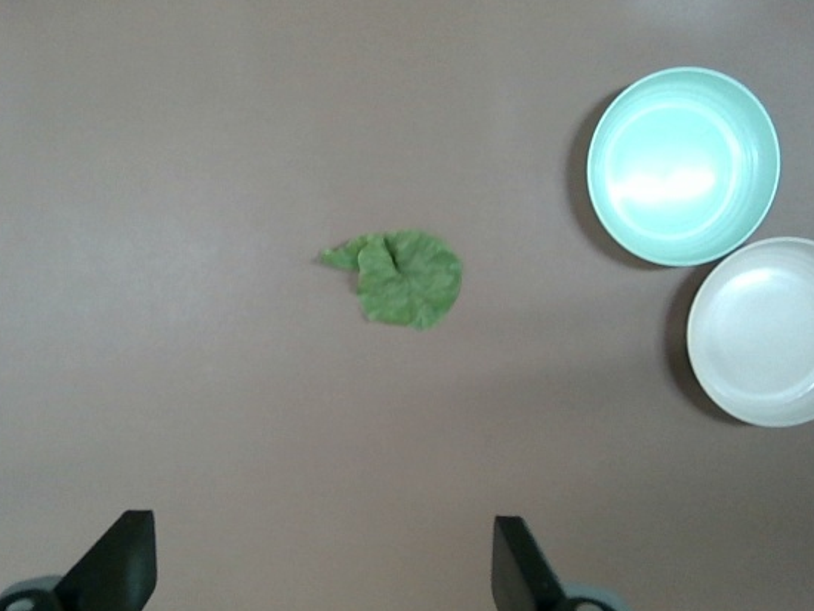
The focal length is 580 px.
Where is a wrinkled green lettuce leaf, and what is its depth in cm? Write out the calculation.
Position in the image: (410, 272)
Edges: (370, 233), (438, 321)
Apparent size = √((438 - 370)² + (321 - 233)²) = 111 px
Real size ≈ 11.8 cm
Depth = focal length × real size / apparent size = 580 × 11.8 / 111 = 61.7 cm
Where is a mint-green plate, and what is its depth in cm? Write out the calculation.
Position in the image: (684, 161)
Edges: (683, 68), (683, 265)
Apparent size = 265 - 68 = 197 px
Real size ≈ 19.9 cm
Depth = focal length × real size / apparent size = 580 × 19.9 / 197 = 58.6 cm
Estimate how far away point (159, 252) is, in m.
0.608
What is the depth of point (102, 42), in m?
0.591
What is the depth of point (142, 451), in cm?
62.3
